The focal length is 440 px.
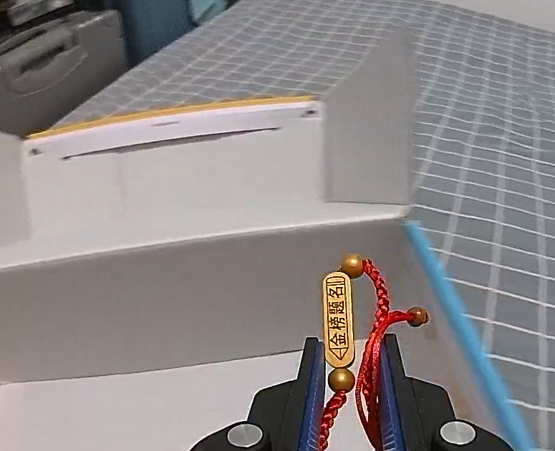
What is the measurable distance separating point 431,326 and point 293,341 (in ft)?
0.383

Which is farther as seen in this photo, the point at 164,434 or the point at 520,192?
the point at 520,192

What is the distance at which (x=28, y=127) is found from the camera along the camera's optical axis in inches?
27.53

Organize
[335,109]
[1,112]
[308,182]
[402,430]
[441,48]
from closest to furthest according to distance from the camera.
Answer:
[402,430] → [335,109] → [308,182] → [1,112] → [441,48]

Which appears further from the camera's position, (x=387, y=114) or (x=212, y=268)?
(x=387, y=114)

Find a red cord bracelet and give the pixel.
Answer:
(363,351)

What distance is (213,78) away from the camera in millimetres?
784

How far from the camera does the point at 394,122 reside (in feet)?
0.889

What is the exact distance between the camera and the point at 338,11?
997 millimetres

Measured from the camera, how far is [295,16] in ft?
3.264

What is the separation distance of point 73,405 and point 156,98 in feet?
1.869

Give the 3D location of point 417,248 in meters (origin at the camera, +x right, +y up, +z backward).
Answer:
(0.078, -0.013, -0.237)

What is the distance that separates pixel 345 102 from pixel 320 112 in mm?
83

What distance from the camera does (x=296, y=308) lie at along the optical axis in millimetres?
287

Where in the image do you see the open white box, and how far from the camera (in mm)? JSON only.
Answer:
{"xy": [123, 323], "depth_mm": 272}

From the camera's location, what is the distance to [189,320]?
27.9 centimetres

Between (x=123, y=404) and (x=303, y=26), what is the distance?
90.2 centimetres

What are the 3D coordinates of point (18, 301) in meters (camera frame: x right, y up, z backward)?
(-0.169, -0.045, -0.246)

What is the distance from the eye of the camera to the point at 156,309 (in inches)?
10.56
